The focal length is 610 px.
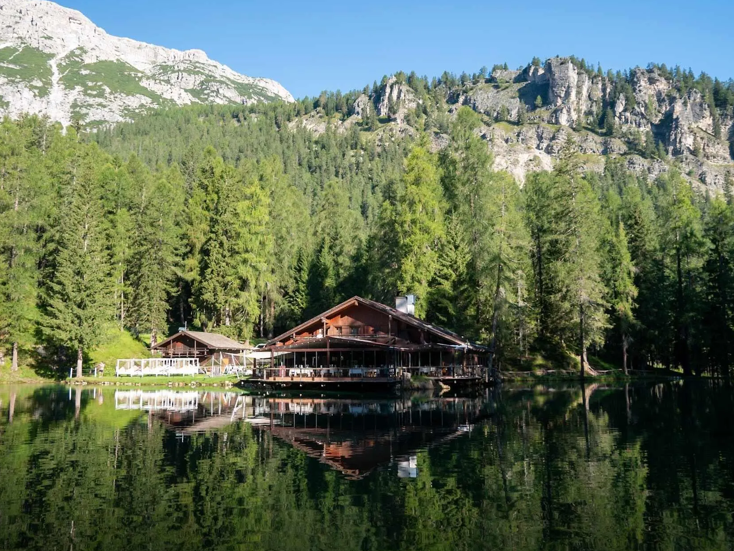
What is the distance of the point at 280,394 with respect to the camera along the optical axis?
4117cm

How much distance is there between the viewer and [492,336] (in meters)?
50.4

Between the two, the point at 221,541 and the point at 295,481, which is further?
the point at 295,481

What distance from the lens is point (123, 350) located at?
56248 mm

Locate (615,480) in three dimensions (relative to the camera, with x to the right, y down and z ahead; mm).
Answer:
(5574, 4606, 13987)

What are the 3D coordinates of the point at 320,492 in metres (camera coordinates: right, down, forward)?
(-0.97, 4.52, 12.76)

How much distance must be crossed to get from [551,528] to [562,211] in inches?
1886

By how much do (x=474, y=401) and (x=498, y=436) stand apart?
14927 mm

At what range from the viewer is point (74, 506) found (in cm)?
1131

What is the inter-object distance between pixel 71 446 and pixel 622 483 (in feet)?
49.5

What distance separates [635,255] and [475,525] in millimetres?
65693

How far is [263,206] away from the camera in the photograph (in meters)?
61.8

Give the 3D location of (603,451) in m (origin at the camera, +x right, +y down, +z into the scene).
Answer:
(6.83, 5.09, 17.99)

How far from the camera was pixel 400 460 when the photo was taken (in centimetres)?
1640

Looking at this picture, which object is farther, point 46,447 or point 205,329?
point 205,329

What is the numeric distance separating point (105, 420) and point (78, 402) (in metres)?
9.61

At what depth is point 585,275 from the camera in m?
52.6

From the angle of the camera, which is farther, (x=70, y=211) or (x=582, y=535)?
(x=70, y=211)

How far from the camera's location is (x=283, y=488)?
1303 centimetres

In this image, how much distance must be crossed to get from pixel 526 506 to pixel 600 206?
6831 centimetres

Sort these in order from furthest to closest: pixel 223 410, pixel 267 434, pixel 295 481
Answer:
pixel 223 410
pixel 267 434
pixel 295 481

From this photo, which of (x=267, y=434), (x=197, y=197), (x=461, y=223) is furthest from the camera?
(x=197, y=197)

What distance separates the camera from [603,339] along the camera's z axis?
56256 mm
